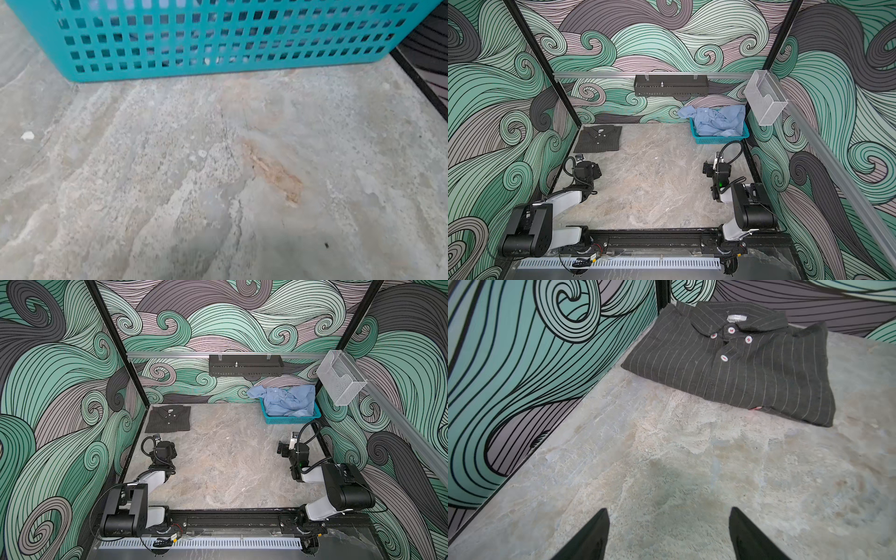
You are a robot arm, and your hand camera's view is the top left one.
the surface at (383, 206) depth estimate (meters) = 0.212
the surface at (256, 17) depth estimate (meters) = 0.225
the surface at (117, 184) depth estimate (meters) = 0.197
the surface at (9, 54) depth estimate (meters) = 0.261
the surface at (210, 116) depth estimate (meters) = 0.241
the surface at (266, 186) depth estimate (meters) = 0.210
